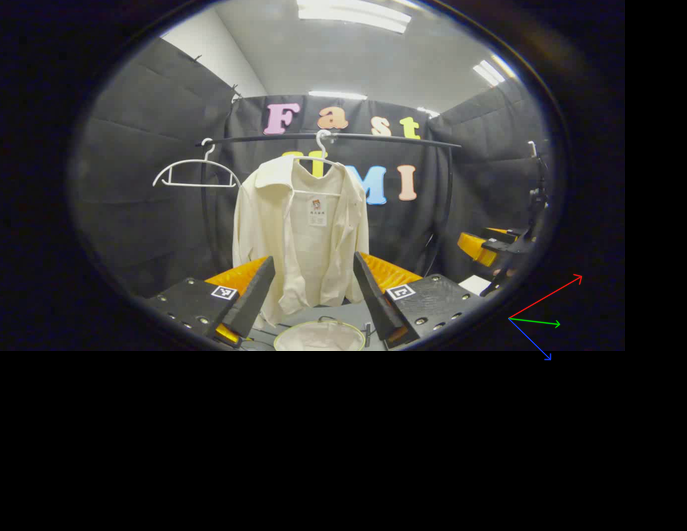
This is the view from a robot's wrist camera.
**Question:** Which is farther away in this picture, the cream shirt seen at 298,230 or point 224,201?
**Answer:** point 224,201

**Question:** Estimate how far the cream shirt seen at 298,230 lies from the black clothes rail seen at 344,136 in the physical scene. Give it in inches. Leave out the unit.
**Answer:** 13.1

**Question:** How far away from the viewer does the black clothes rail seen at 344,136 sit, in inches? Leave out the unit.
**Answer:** 17.2

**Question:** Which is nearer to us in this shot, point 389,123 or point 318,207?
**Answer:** point 318,207

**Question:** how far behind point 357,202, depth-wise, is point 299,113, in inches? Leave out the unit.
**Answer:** 32.6

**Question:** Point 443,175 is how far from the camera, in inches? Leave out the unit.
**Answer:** 32.6

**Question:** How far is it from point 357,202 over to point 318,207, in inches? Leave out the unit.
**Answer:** 4.5

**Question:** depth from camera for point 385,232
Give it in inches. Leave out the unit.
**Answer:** 37.1

